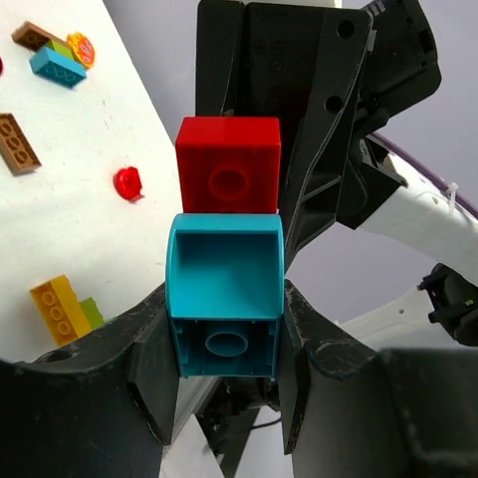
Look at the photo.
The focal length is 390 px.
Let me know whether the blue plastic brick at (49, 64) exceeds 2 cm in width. Yes
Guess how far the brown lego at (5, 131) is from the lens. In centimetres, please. 40.9
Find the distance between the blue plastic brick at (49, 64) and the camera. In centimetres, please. 49.4
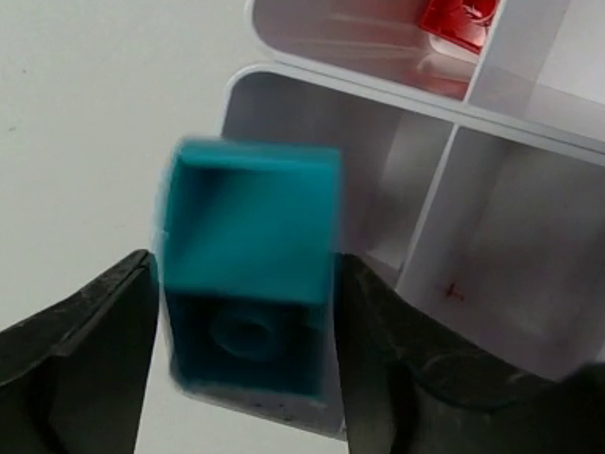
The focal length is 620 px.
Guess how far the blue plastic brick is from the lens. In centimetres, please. 13.3
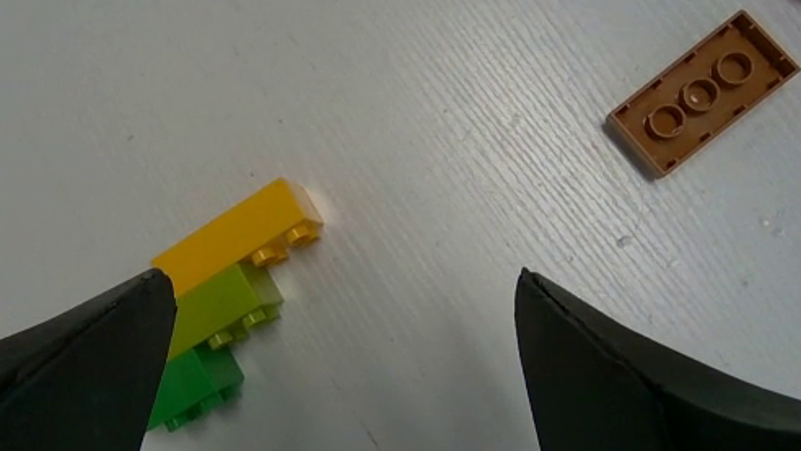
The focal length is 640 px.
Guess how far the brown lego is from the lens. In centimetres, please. 24.6
